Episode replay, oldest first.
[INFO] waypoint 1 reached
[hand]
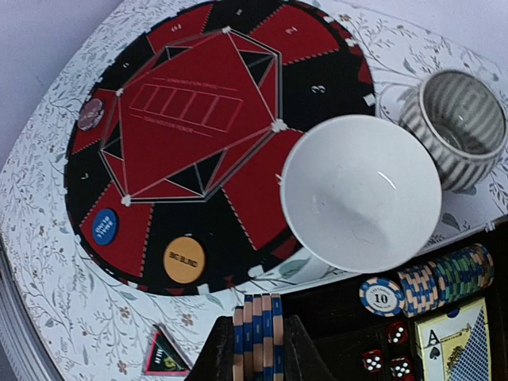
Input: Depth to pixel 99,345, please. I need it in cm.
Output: 26.9 centimetres
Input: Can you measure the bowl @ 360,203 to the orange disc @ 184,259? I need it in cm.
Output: 18.0 centimetres
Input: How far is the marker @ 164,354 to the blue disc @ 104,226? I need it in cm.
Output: 17.7 centimetres
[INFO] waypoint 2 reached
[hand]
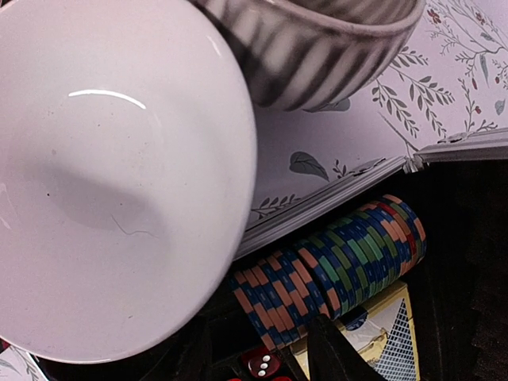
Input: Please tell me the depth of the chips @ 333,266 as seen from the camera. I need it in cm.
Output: 9.6 centimetres
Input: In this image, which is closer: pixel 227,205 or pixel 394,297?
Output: pixel 227,205
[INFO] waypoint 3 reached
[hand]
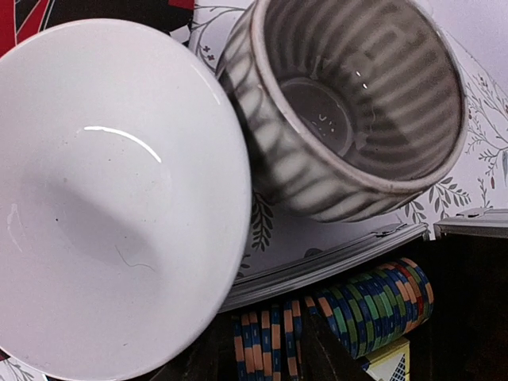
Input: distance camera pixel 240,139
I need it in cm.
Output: 7.1 centimetres
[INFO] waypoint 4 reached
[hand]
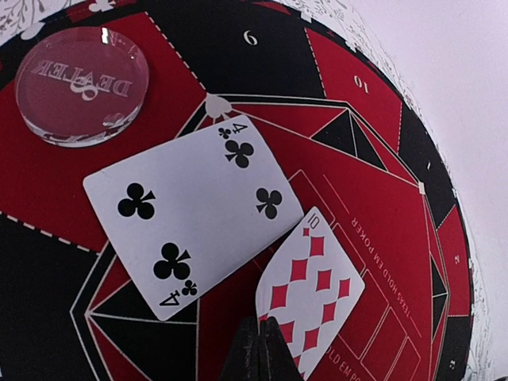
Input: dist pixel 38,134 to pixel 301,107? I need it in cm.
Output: 14.2 centimetres
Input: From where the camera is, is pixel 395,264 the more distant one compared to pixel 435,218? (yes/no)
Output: no
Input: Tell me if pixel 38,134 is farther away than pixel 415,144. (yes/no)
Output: no
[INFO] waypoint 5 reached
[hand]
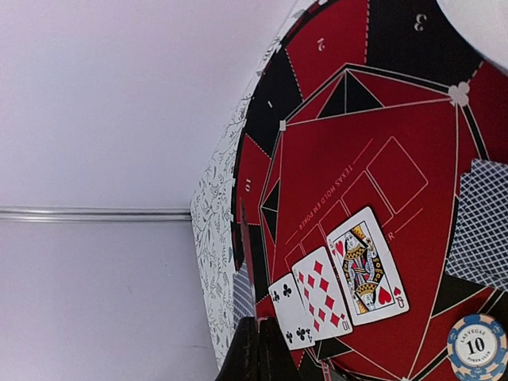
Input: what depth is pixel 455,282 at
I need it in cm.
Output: 12.8 centimetres
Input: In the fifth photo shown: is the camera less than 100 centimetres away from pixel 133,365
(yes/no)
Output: yes
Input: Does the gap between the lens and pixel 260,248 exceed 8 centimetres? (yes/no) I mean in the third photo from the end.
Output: yes
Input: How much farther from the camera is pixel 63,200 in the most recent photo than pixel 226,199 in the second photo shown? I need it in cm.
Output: 48.5 centimetres
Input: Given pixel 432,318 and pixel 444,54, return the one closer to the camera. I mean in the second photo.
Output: pixel 432,318
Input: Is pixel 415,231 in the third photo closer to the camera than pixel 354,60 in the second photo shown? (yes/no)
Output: no
